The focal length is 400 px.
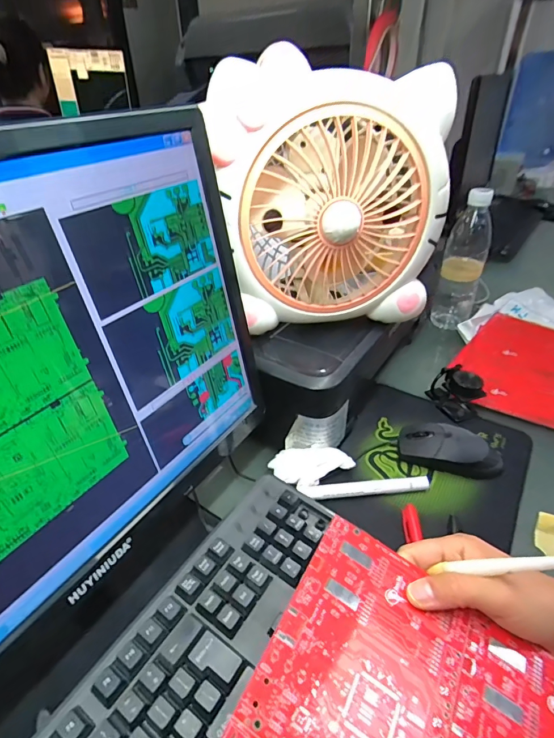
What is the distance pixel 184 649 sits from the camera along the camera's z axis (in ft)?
0.941

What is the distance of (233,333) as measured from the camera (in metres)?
0.382

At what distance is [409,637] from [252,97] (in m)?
0.422

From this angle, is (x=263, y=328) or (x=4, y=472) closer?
(x=4, y=472)

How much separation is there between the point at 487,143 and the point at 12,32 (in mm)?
1317

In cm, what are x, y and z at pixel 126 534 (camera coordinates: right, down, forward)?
(-12.1, 13.3, 31.8)

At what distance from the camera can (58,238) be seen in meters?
0.237

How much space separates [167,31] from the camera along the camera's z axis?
6.435 ft

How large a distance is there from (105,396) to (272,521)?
191 mm

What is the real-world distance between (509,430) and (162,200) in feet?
1.561

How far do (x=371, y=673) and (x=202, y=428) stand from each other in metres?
0.221

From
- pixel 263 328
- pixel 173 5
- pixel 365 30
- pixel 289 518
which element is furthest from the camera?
pixel 173 5

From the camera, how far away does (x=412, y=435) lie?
0.478 metres

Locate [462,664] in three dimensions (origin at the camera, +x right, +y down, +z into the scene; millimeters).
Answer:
(111, 177, 240)

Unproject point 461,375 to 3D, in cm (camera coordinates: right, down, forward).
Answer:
(23.4, 0.9, 51.5)

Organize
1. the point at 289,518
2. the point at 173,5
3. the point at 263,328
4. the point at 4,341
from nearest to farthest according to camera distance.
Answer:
1. the point at 4,341
2. the point at 289,518
3. the point at 263,328
4. the point at 173,5

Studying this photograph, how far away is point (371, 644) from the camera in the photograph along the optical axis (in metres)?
0.239

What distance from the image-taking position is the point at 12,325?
0.225 m

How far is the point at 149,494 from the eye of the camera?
1.094 ft

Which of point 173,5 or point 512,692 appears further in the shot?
point 173,5

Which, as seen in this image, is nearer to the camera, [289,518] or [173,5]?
[289,518]

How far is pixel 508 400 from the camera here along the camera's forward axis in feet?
1.809

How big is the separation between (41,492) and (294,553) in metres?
0.207
